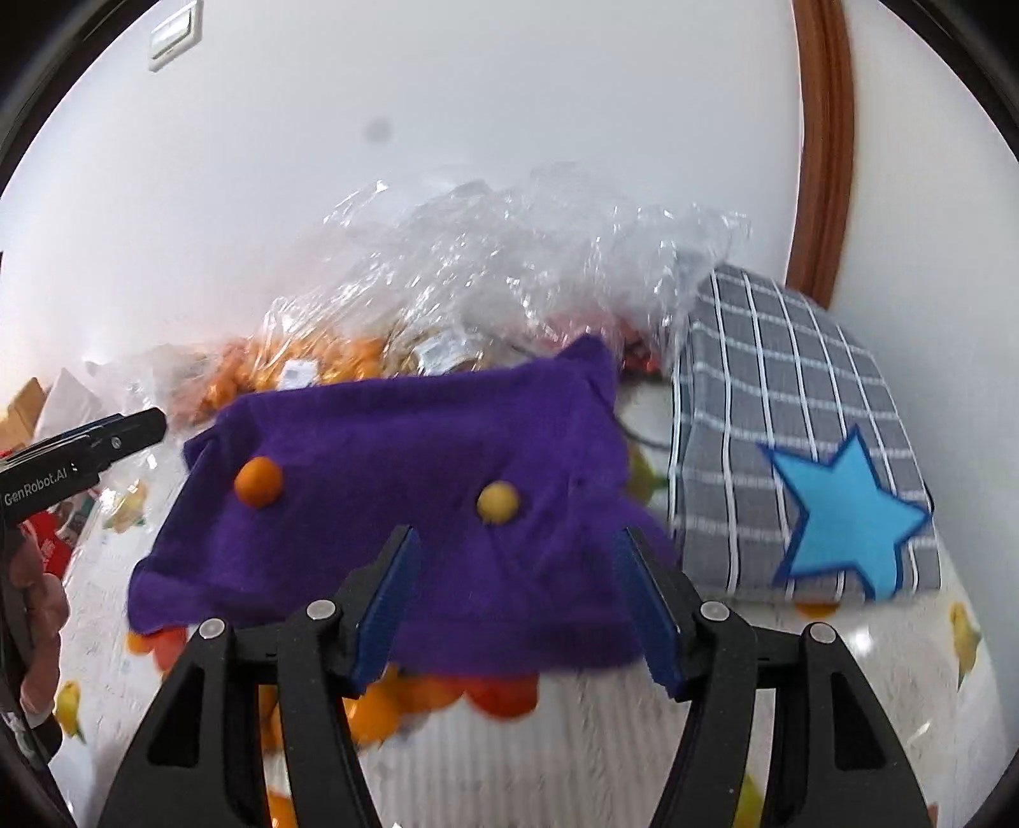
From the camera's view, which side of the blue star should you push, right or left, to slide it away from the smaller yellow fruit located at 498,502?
left
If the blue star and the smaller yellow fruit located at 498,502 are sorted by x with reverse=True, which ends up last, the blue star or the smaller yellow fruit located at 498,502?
the smaller yellow fruit
